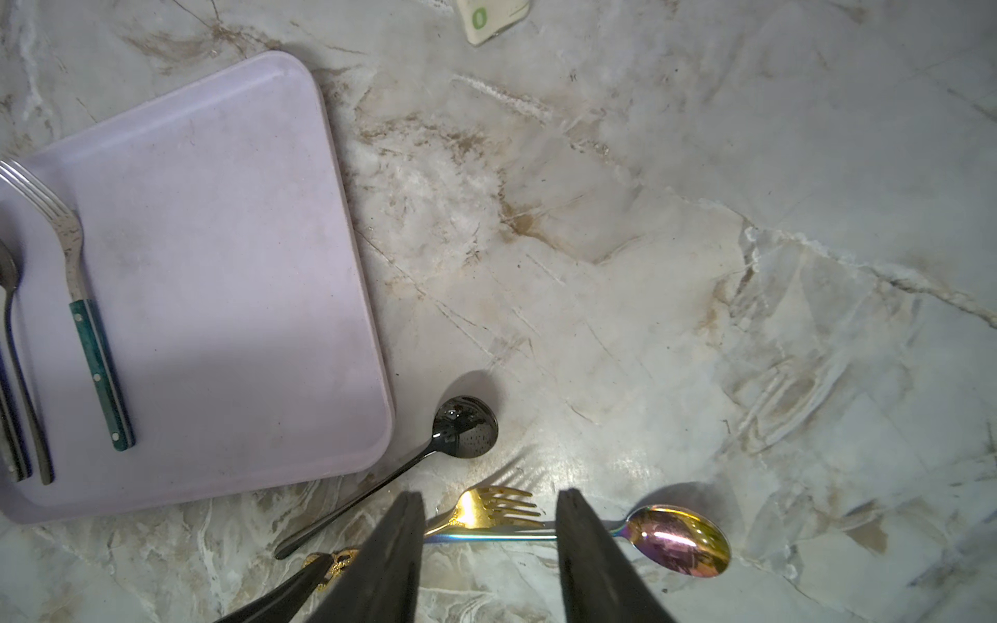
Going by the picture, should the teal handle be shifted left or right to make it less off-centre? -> right
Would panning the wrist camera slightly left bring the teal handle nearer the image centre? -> yes
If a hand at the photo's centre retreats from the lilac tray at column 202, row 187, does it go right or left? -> right
